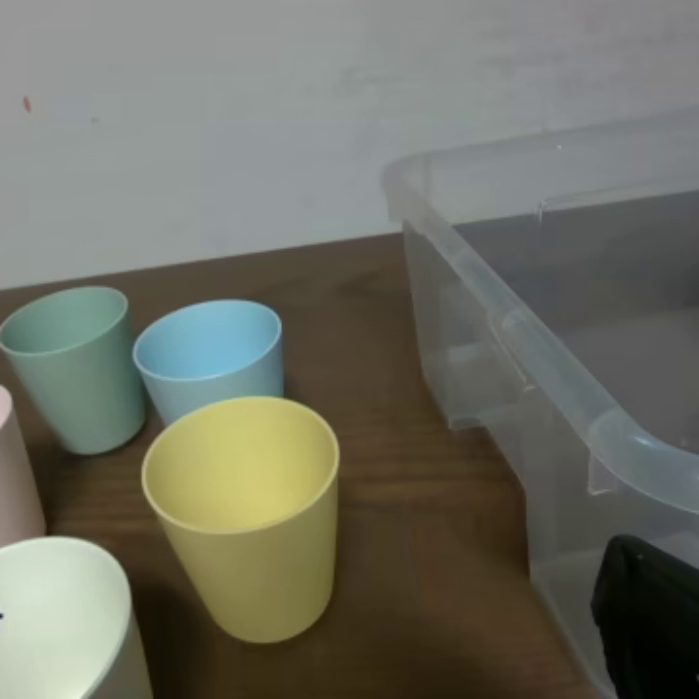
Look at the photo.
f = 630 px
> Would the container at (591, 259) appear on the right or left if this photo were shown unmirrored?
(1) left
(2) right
2
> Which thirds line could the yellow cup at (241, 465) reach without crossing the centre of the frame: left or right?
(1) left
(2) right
1
